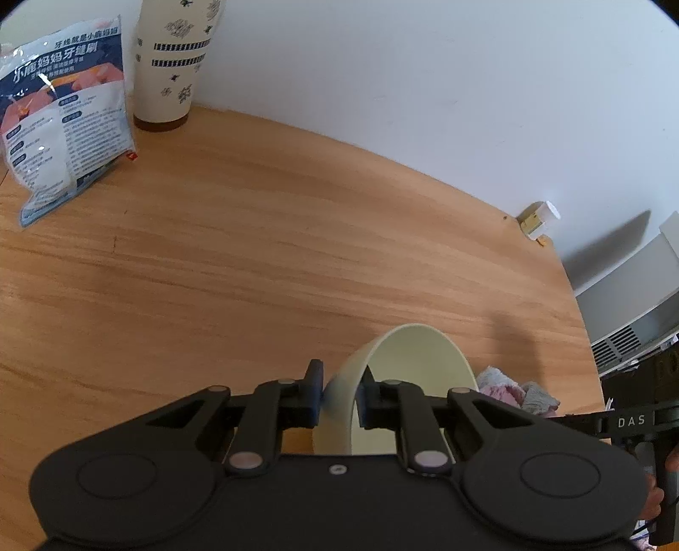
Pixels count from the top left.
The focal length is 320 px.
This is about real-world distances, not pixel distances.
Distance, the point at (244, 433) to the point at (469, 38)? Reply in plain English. Close to 40.0cm.
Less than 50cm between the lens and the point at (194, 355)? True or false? True
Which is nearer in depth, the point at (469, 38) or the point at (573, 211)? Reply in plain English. It looks like the point at (469, 38) is nearer.
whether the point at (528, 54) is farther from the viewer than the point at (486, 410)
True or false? True
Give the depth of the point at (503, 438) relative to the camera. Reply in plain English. Roughly 6.1cm.
